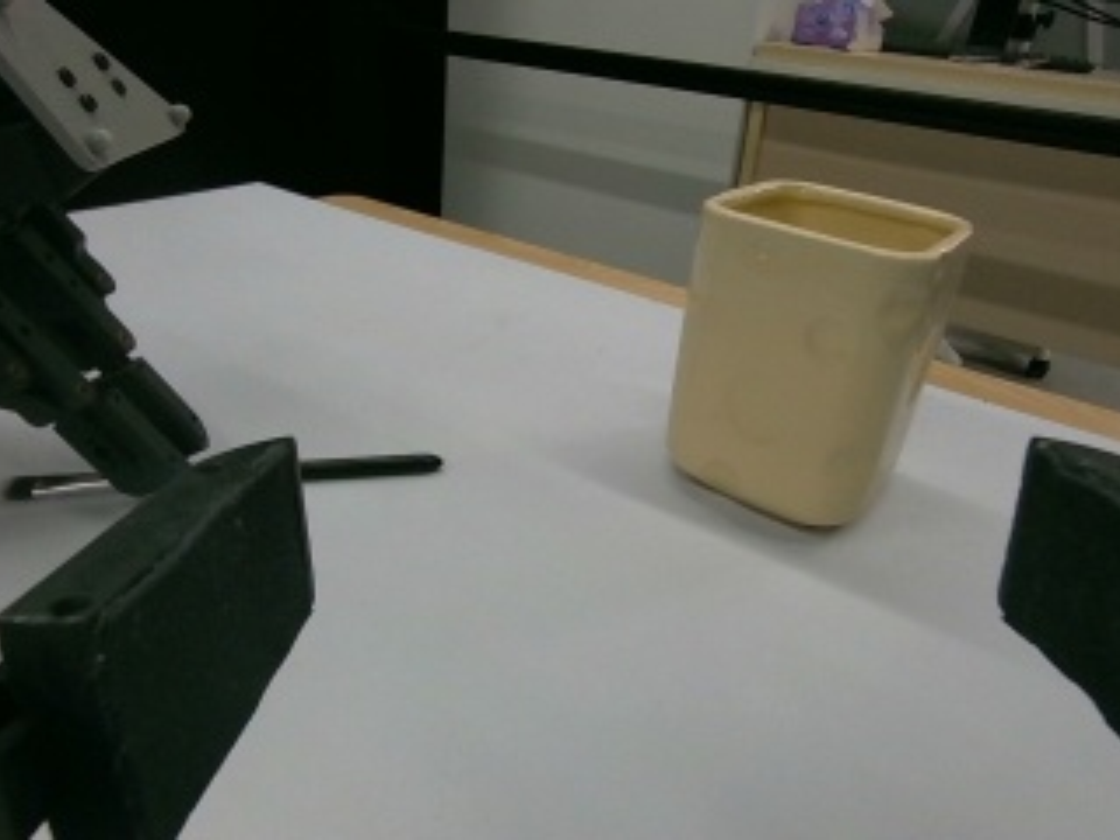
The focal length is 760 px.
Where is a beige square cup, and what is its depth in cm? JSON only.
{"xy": [827, 271], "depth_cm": 23.7}
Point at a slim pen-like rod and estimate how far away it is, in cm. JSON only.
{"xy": [29, 488], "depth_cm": 26.5}
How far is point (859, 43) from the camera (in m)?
1.329
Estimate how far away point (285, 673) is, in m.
0.207
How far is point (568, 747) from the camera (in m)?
0.193
